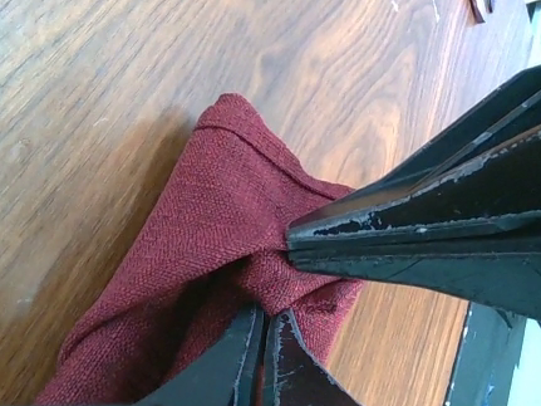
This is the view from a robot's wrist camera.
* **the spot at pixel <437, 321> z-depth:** 12.6 in
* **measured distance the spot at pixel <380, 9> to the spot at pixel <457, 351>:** 9.4 in
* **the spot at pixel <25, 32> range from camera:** 5.3 in
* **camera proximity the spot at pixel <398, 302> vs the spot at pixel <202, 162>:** the spot at pixel <202, 162>
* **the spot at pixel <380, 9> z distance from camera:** 11.1 in
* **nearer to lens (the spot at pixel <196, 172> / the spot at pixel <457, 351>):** the spot at pixel <196, 172>
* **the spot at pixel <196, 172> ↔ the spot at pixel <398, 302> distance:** 7.3 in
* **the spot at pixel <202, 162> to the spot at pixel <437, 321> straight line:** 9.5 in
